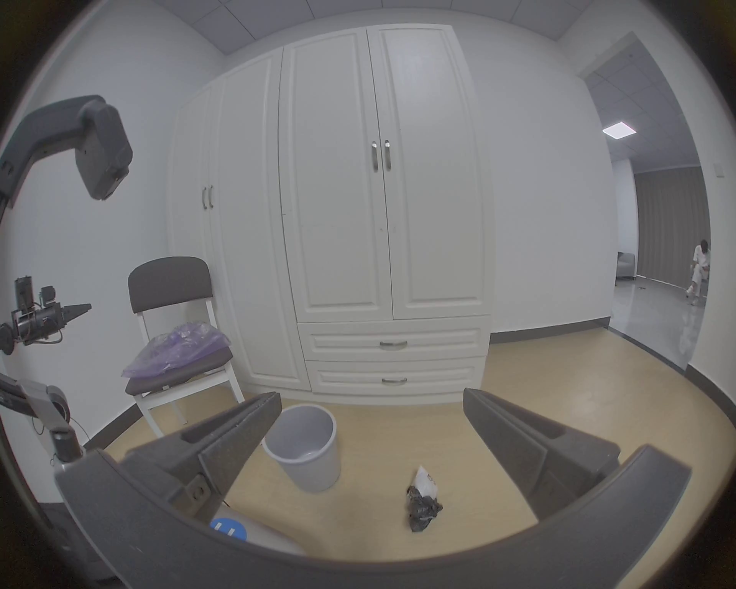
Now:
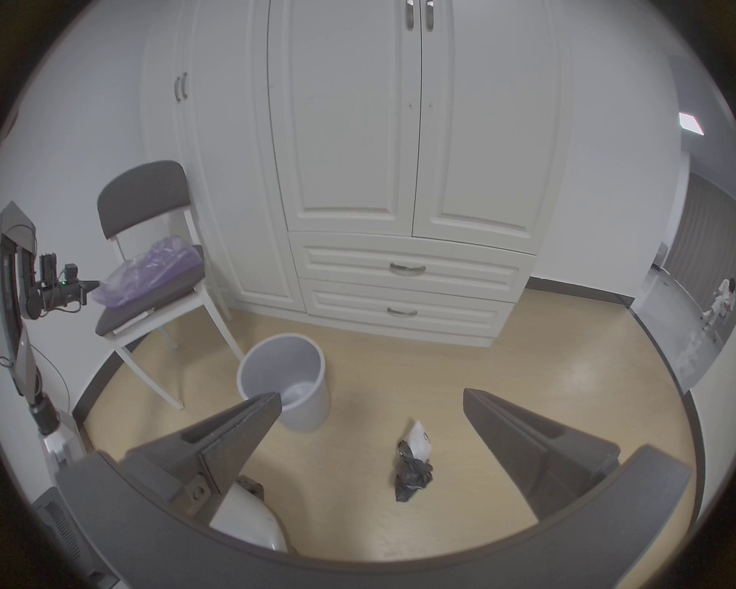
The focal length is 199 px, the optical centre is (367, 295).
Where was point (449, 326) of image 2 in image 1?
[436, 387]
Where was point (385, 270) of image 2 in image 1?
[376, 348]
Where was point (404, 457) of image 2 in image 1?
[414, 497]
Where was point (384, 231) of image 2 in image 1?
[372, 318]
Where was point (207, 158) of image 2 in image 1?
[230, 261]
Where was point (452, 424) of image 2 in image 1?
[454, 468]
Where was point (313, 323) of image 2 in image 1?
[318, 400]
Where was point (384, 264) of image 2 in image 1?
[375, 343]
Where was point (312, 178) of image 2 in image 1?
[316, 283]
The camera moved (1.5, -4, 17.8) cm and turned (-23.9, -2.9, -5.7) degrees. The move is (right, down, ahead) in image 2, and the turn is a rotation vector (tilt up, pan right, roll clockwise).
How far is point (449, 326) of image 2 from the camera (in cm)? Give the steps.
Match in image 1: (436, 387)
Lens distortion: too large to triangulate
Depth ≈ 72.4 cm
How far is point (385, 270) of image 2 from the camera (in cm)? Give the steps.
Match in image 1: (376, 348)
Lens distortion: small
Without the rotation = (376, 348) rotated by (23.9, 2.9, 5.7) degrees = (385, 265)
Parallax in y = 265 - 270 = -5 px, too small to triangulate
Depth ≈ 63.5 cm
